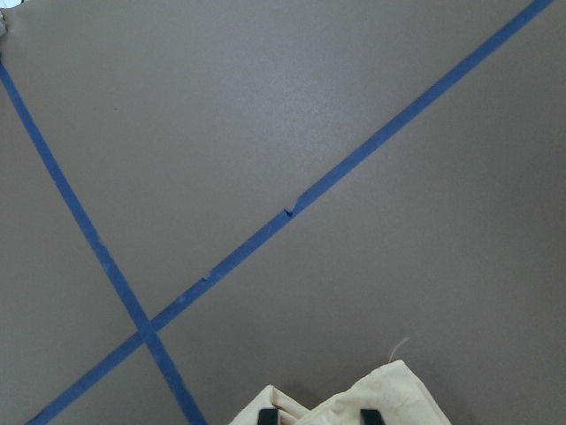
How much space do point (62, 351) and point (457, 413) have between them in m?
0.26

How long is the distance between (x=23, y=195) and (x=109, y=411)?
202 millimetres

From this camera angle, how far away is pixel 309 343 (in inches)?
9.92

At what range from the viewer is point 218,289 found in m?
0.28

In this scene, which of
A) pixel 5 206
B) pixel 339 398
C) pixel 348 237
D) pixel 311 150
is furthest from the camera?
pixel 5 206

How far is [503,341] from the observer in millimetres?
230

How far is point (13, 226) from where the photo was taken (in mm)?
345

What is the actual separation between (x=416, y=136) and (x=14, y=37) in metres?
0.43

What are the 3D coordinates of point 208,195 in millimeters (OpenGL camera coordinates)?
(-57, 12, -308)

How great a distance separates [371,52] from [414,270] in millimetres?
173

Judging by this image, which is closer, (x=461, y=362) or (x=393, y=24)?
(x=461, y=362)

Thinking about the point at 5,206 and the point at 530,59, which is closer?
the point at 530,59

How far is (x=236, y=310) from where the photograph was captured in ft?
0.89

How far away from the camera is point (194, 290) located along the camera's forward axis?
283 millimetres

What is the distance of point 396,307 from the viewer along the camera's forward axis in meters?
0.25

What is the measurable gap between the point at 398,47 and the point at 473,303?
7.74 inches

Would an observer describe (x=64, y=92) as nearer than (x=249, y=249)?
No

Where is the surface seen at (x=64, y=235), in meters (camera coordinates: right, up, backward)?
(-0.177, -0.019, -0.329)

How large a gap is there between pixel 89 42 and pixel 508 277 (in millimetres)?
417

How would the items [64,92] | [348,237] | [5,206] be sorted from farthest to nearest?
[64,92], [5,206], [348,237]

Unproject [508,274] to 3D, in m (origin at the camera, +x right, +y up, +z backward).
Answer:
(0.133, -0.038, -0.241)

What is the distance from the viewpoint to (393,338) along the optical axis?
0.799 ft

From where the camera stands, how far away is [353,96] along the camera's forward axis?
0.31 meters
